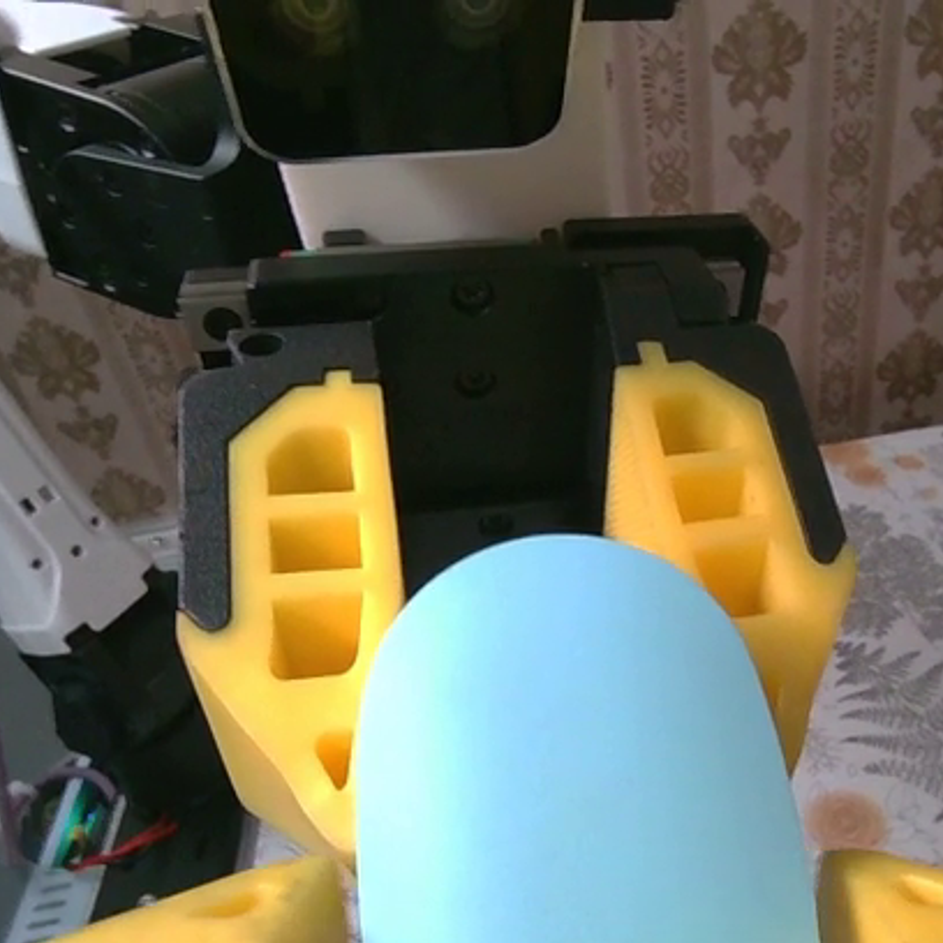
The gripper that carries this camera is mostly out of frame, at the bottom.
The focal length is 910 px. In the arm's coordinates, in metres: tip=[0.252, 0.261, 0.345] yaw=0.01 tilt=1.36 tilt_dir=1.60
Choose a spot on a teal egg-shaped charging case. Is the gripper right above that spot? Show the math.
Teal egg-shaped charging case: pixel (588, 890)
Spot straight below the gripper: (582, 897)
Error right in the image ≈ 0.002 m
Error up in the image ≈ -0.009 m
Image right, in the arm's axes = (cos(yaw), sin(yaw)) = (cos(0.01), sin(0.01)) = (1.000, 0.010)
Image up, in the arm's axes = (-sin(yaw), cos(yaw)) = (-0.010, 1.000)
Move = error right × image right + error up × image up = 0.002 × (1.000, 0.010) + (-0.009) × (-0.010, 1.000) = (0.002, -0.009) m
Goal = tip + move = (0.252, 0.261) + (0.002, -0.009) = (0.254, 0.252) m
Distance to move = √(0.002² + (-0.009)²) = 0.009 m
Lined up (within 0.02 m)? 0.009 < 0.02, so yes
